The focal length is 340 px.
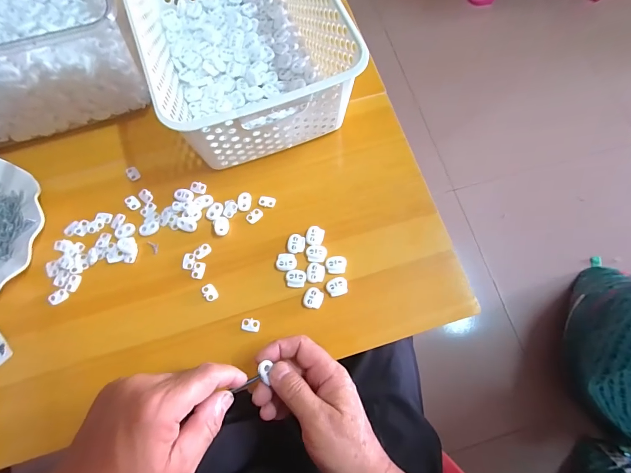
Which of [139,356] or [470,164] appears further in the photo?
[470,164]

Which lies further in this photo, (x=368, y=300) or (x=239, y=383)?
(x=368, y=300)

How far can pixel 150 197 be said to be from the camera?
1.351 feet

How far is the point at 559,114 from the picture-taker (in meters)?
1.075

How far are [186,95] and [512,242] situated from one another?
0.849 m

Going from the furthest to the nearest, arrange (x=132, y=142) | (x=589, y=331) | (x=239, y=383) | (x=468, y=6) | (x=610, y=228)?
(x=468, y=6) → (x=610, y=228) → (x=589, y=331) → (x=132, y=142) → (x=239, y=383)

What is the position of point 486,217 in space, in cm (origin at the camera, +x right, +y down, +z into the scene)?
(46.4, -5.3, 93.5)

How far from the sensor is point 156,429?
21.9cm

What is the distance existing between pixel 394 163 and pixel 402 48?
1.180 m

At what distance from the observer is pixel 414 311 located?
0.371 metres

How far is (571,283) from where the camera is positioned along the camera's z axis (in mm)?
867

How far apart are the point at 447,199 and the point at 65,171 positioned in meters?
0.867

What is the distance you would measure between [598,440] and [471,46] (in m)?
1.256

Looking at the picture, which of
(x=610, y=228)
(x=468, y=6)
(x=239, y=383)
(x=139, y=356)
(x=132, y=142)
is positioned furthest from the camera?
(x=468, y=6)

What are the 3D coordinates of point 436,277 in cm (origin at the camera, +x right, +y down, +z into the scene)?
(13.2, 4.5, 37.6)

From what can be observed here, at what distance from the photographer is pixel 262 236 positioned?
39.7 cm

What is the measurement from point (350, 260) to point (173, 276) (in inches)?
7.77

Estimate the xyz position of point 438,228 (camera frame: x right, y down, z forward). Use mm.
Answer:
(140, -10, 393)

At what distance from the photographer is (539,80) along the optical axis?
1.197 metres

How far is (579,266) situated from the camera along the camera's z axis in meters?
0.907

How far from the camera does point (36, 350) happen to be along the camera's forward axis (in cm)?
36.2

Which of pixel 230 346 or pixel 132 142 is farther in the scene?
pixel 132 142

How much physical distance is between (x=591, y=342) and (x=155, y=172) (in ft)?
2.781
